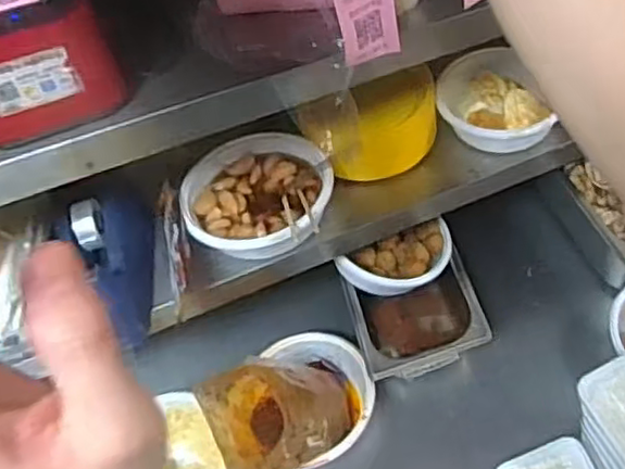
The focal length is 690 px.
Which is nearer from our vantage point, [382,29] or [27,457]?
[27,457]

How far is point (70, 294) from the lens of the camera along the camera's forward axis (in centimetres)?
22.5

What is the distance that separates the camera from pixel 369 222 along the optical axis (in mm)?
916

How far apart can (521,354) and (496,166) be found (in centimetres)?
30.3

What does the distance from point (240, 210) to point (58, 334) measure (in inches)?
24.12

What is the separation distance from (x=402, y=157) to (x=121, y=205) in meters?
0.324

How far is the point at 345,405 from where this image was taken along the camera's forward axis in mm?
928

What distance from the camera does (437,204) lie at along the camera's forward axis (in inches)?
36.03

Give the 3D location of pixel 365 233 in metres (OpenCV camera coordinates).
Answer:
(0.075, -0.003, 0.926)

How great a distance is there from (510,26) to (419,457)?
28.20 inches

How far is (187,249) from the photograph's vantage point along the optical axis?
0.783 meters

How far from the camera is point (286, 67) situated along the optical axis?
637 millimetres

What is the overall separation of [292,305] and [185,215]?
0.268 m

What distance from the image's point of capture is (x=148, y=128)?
660 mm

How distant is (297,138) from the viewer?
2.855 feet

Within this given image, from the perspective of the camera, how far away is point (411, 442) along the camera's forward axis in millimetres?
925

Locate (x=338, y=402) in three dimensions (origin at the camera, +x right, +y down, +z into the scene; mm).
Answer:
(41, 209, 922)

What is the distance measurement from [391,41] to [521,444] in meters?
0.586

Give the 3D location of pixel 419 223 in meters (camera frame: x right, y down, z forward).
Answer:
(0.150, -0.017, 0.951)
